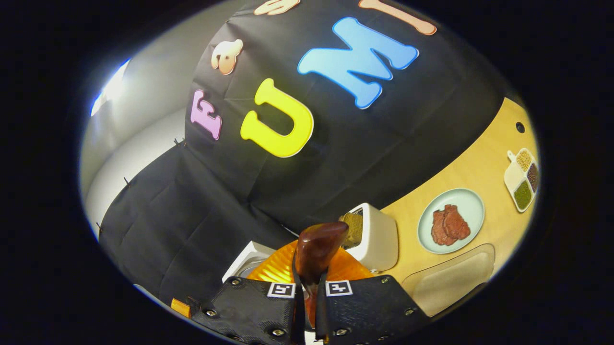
Euclidean the dark wooden spoon @ column 318, row 245–the toaster @ column 378, row 239 (centimetres) = 35.7
estimated 3D distance, the point at column 231, row 98 to the point at column 185, row 214 (centimetres) = 102.7
depth to the dark wooden spoon @ column 318, row 245 (centimetres) = 7.7
distance camera to the toaster @ column 378, row 239 (centimetres) = 34.6
depth difference (the point at column 178, row 177 farther than the point at column 231, row 98) (centimetres) = 34.8
estimated depth of the point at column 222, row 230 (centimetres) = 90.6
depth of the point at column 275, row 74 (centimetres) = 45.1
